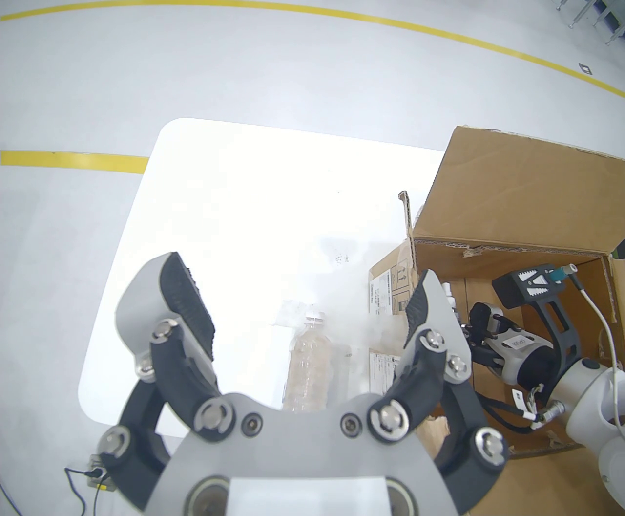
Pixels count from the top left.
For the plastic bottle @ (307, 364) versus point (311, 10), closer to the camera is the plastic bottle @ (307, 364).
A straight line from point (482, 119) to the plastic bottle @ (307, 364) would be 5.9 feet long.
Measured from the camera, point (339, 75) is 4.5 feet away.
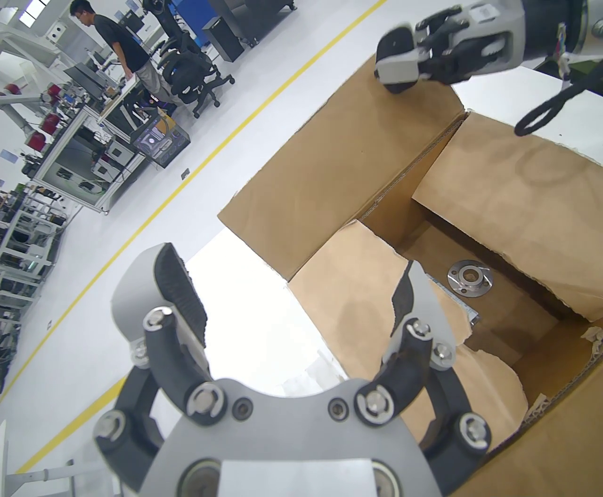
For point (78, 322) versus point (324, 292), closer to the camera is point (324, 292).
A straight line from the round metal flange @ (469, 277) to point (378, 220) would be 0.5 feet long.
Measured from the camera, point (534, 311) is 0.9 feet away.
